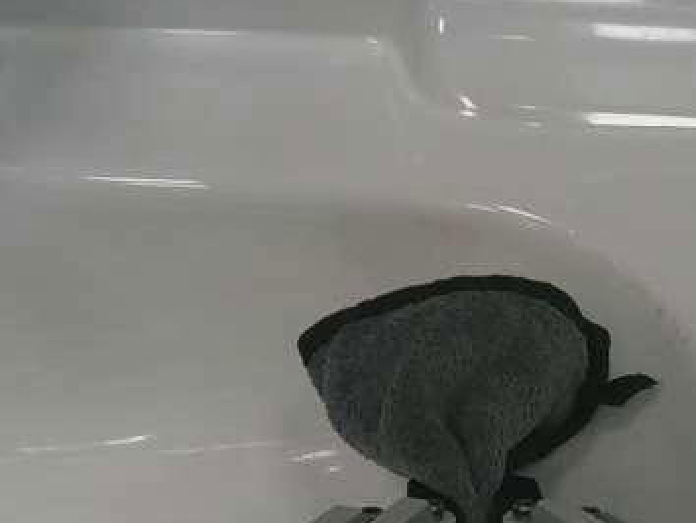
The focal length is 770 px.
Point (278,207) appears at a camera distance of 251 millimeters.
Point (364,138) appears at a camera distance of 264 millimeters.
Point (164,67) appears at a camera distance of 291 millimeters.
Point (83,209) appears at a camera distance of 261 millimeters.
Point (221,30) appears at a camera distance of 300 millimeters.
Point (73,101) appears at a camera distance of 282 millimeters.
